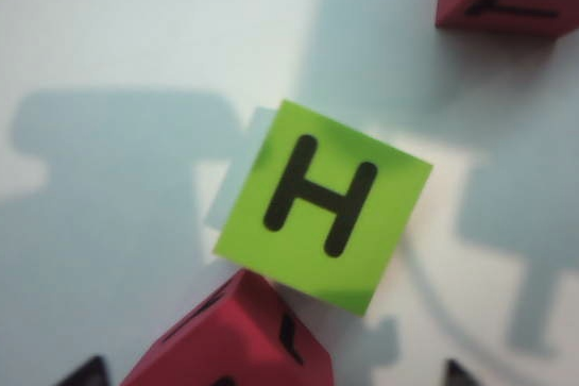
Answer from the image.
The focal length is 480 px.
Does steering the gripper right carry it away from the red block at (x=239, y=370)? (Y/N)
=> Y
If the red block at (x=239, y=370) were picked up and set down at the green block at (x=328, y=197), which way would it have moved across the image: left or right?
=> right
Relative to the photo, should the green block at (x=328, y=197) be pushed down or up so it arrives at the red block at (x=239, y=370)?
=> down
